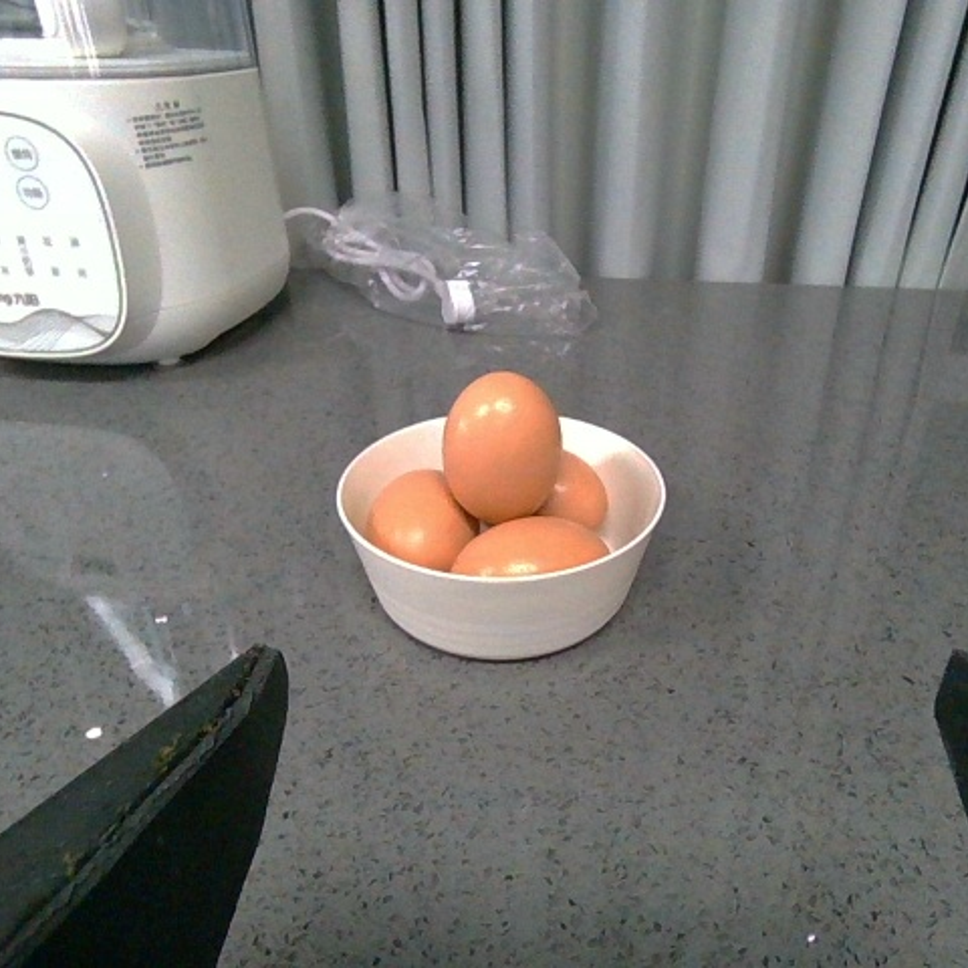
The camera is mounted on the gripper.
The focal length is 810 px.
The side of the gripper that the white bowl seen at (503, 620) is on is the left.
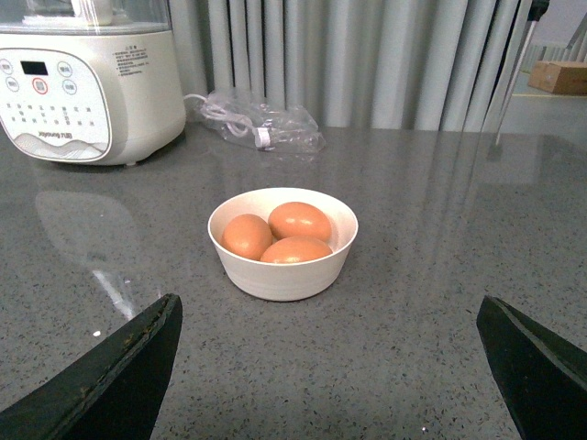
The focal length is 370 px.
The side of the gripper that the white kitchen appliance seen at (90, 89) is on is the left.
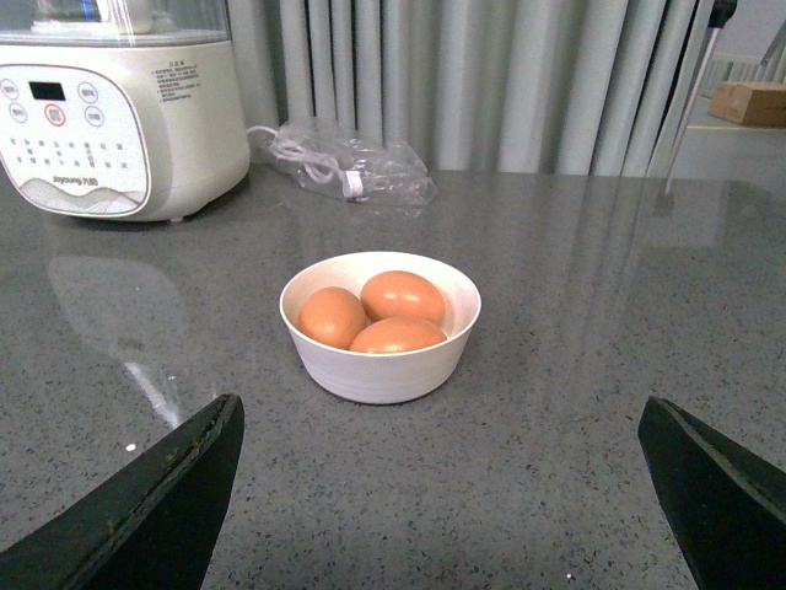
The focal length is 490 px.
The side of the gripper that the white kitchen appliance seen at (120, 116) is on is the left.
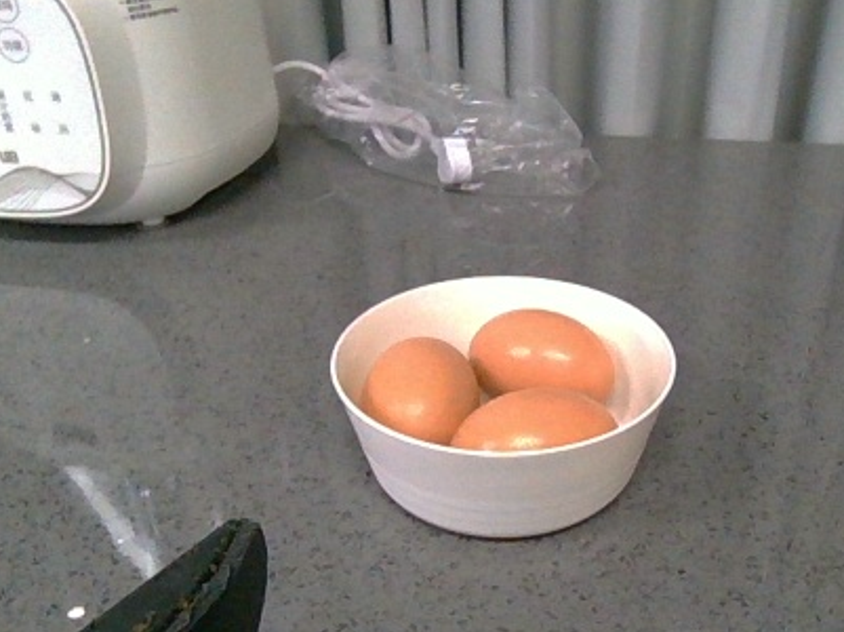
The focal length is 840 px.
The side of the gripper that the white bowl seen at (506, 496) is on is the left.
